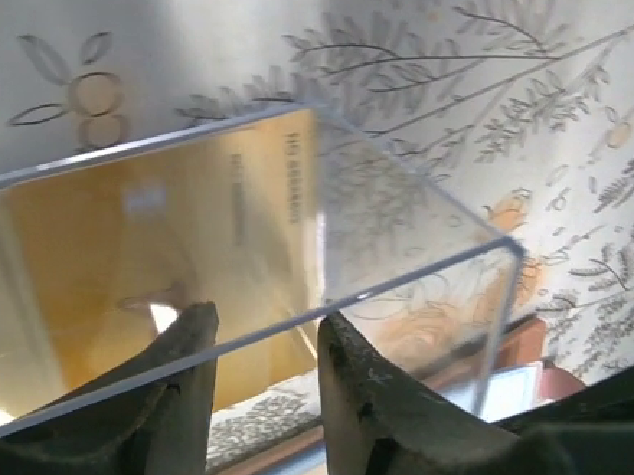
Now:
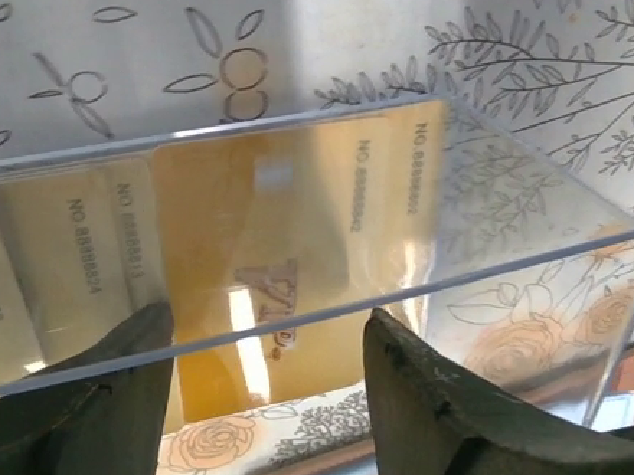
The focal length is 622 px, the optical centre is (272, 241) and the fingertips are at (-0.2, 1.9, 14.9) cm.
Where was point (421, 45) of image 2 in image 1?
[282, 54]
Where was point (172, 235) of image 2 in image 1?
[42, 273]
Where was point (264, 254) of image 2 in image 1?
[146, 280]
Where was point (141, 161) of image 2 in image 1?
out of view
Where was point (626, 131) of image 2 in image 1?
[497, 120]
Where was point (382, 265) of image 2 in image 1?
[271, 277]
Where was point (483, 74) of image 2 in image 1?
[350, 77]
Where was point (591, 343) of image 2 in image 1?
[489, 321]
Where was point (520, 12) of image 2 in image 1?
[380, 14]
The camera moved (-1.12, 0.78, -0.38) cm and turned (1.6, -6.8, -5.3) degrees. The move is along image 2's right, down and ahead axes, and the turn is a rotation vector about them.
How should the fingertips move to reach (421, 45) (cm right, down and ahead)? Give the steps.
In image 1: (282, 54)
Lens distortion: small
Corrected for the turn = (282, 54) rotated by (-1.6, 6.8, 5.3) degrees = (372, 76)
Disparity in x = 372 - 421 = -49 px
Pixels from centre = 372 - 272 = 100 px
Depth = (focal length * move right - pixels from centre * move ahead) / disparity = (622 * (-1.12) - 100 * (-0.38)) / (-49) = (-696.64 - (-38)) / (-49) = -658.64 / (-49) = 13.4 cm
Right of the camera = (x - centre x) * depth / focal length = (421 - 272) * 13.4 / 622 = 3.2 cm
Down from the camera = (y - centre y) * depth / focal length = (45 - 241) * 13.4 / 622 = -4.2 cm
Offset = (right, down, depth) - fingertips = (3.2, -4.2, 13.4) - (-0.2, 1.9, 14.9) = (3.4, -6.1, -1.5) cm
Is that point where the fingertips would close? no
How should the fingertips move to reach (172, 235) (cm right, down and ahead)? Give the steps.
In image 1: (42, 273)
Lens distortion: small
Corrected for the turn = (42, 273) rotated by (-1.6, 6.8, 5.3) degrees = (120, 272)
Disparity in x = 120 - 172 = -52 px
Pixels from centre = 120 - 272 = -152 px
Depth = (focal length * move right - pixels from centre * move ahead) / disparity = (622 * (-1.12) - (-152) * (-0.38)) / (-52) = (-696.64 - 57.76) / (-52) = -754.4 / (-52) = 14.5 cm
Right of the camera = (x - centre x) * depth / focal length = (172 - 272) * 14.5 / 622 = -2.3 cm
Down from the camera = (y - centre y) * depth / focal length = (235 - 241) * 14.5 / 622 = -0.1 cm
Offset = (right, down, depth) - fingertips = (-2.3, -0.1, 14.5) - (-0.2, 1.9, 14.9) = (-2.1, -2.0, -0.4) cm
Is that point where the fingertips would close? maybe
